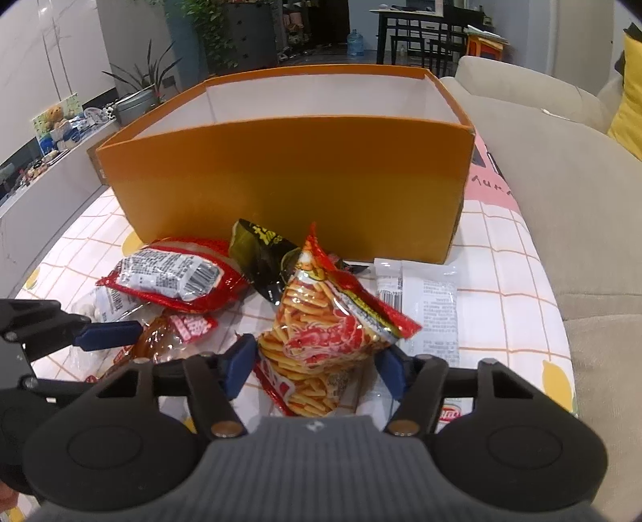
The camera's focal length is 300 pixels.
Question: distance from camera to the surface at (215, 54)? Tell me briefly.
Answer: The camera is separated from the surface at (215, 54) by 2260 mm.

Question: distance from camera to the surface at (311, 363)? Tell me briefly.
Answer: The camera is separated from the surface at (311, 363) by 118 mm.

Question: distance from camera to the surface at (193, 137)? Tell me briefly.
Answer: The camera is separated from the surface at (193, 137) by 174 mm.

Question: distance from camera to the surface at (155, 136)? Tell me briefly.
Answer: The camera is separated from the surface at (155, 136) by 176 mm.

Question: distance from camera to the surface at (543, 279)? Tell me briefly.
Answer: The camera is separated from the surface at (543, 279) by 204 mm.

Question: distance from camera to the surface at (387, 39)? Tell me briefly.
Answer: The camera is separated from the surface at (387, 39) by 2737 mm.

